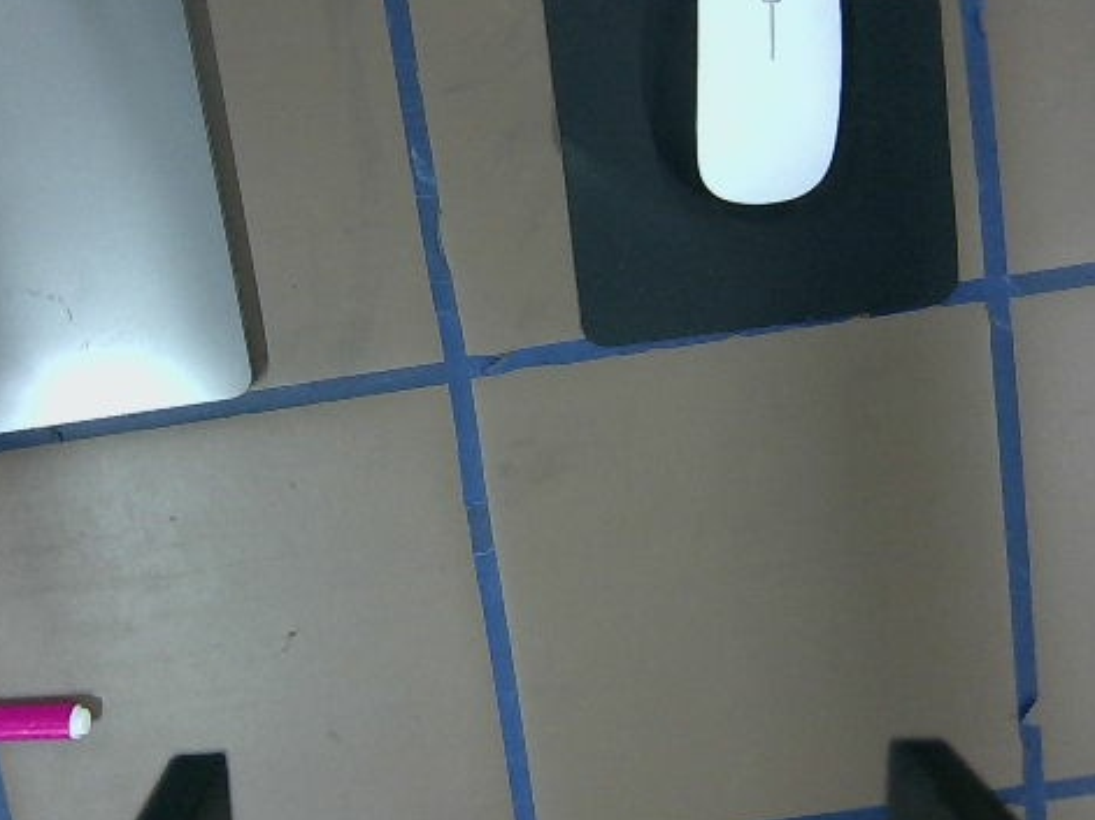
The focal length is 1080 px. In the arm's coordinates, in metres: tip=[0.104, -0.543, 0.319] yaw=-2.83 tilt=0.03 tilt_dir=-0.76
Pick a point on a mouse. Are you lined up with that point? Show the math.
Mouse: at (768, 63)
Going straight down, the gripper lands at: (511, 447)
Offset right in the picture ≈ 0.106 m
Offset up in the picture ≈ 0.158 m
Picture right, in the arm's axes = (cos(yaw), sin(yaw)) = (cos(-2.83), sin(-2.83)) = (-0.952, -0.307)
Picture up, in the arm's axes = (-sin(yaw), cos(yaw)) = (0.307, -0.952)
Move = offset right × picture right + offset up × picture up = 0.106 × (-0.952, -0.307) + 0.158 × (0.307, -0.952) = (-0.052, -0.183) m
New position = tip + move = (0.104, -0.543) + (-0.052, -0.183) = (0.052, -0.726) m
Length of the move = √((-0.052)² + (-0.183)²) = 0.190 m
Lined up (within 0.02 m)? 0.190 ≥ 0.02, so no
